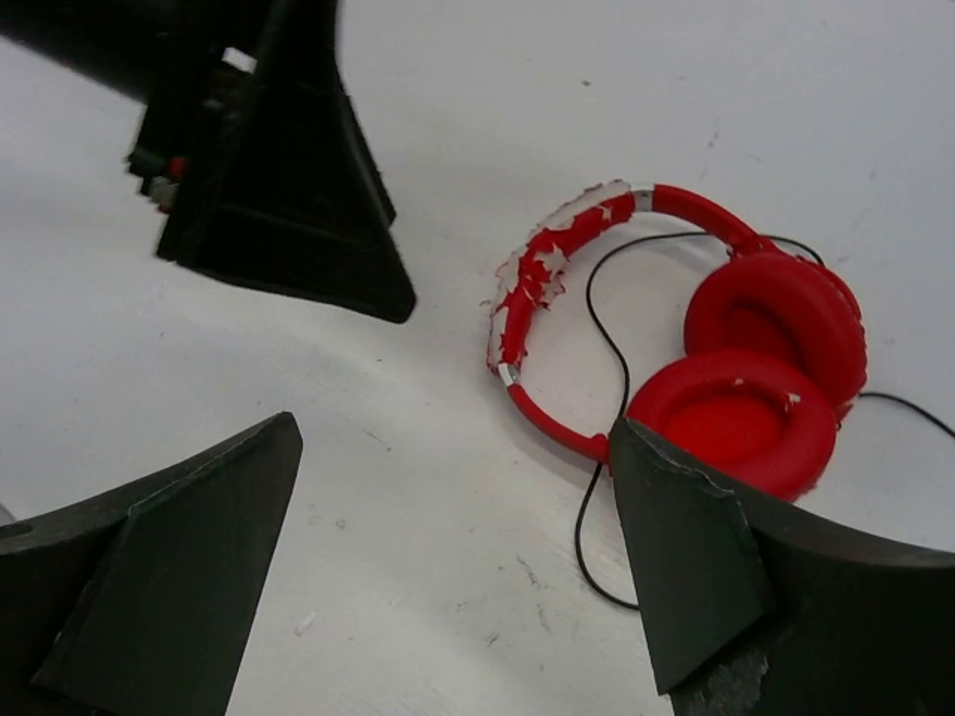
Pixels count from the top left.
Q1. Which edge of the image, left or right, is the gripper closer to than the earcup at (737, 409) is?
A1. left

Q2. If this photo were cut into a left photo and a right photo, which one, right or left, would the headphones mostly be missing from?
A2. left

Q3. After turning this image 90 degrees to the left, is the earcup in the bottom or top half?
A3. top

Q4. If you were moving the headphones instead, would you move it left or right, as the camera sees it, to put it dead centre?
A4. left

